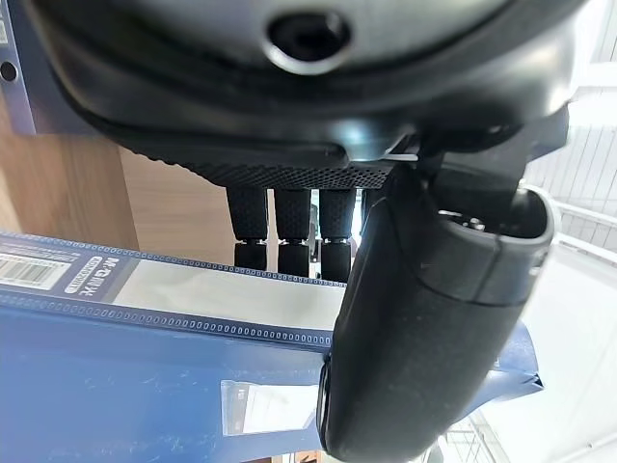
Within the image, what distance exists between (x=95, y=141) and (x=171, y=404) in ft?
1.856

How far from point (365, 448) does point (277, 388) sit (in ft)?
0.141

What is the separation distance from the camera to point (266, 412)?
4.92 inches

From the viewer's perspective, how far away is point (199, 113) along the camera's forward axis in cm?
5.3

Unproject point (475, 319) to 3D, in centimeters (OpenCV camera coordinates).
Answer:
(3.1, 1.5, 5.8)

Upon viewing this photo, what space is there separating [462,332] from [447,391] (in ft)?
0.065

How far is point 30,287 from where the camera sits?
104 millimetres

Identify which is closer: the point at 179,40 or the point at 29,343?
the point at 179,40

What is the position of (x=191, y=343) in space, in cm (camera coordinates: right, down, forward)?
(-4.9, 3.8, 11.0)

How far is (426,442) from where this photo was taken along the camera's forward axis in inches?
3.22

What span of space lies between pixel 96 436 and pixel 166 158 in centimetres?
15.4

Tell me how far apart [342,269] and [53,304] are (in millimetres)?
115

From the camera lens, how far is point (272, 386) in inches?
4.49

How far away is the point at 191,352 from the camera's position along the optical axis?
4.40 inches

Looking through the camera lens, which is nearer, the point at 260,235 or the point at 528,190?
the point at 528,190

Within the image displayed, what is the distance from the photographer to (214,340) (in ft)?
0.349

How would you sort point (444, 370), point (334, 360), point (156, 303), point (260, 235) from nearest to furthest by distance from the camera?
1. point (444, 370)
2. point (334, 360)
3. point (156, 303)
4. point (260, 235)

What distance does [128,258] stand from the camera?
121 millimetres

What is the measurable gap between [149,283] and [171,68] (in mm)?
91

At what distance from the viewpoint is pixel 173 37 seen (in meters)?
0.044

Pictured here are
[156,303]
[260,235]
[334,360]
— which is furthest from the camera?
[260,235]

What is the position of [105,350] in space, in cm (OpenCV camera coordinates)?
(-8.3, 4.1, 11.3)

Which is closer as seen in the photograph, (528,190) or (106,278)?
(528,190)
